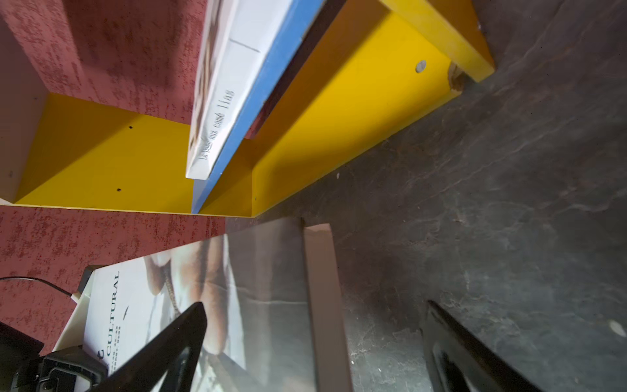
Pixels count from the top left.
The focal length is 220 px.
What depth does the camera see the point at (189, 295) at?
15.2 cm

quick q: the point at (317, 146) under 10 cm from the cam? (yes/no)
No

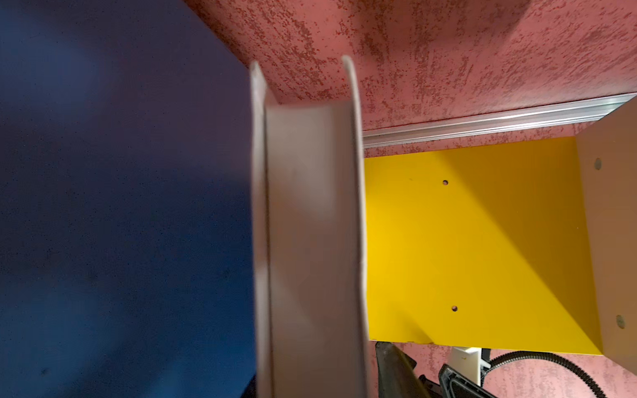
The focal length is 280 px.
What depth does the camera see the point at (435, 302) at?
29.6 cm

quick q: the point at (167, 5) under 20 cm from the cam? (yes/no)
Yes

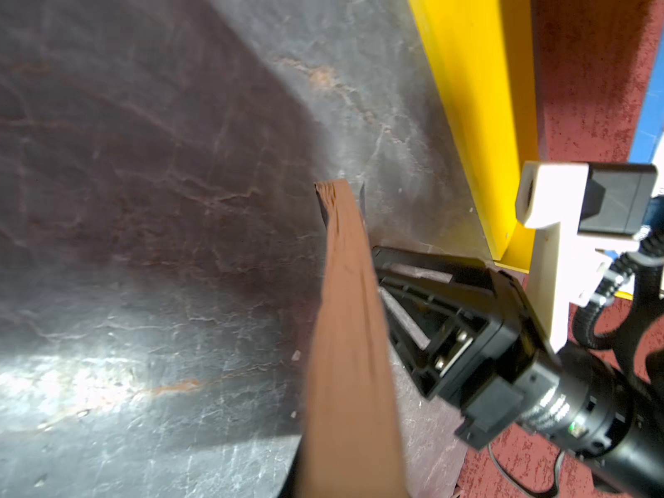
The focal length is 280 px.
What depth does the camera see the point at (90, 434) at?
11.7 cm

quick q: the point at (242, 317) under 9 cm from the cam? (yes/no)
No

